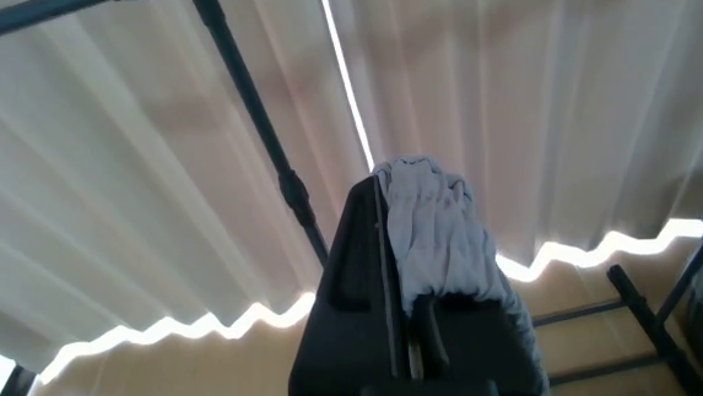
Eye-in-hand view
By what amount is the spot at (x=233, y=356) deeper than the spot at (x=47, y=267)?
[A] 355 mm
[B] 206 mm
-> [B] 206 mm
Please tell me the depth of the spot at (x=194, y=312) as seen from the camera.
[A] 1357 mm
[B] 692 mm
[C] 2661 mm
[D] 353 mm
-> [A] 1357 mm
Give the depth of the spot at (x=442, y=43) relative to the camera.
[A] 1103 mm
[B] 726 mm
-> [B] 726 mm
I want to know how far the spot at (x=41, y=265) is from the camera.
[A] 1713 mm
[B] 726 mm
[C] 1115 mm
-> [C] 1115 mm
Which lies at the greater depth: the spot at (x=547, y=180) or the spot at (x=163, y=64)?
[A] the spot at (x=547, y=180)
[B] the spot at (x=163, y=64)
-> [A] the spot at (x=547, y=180)
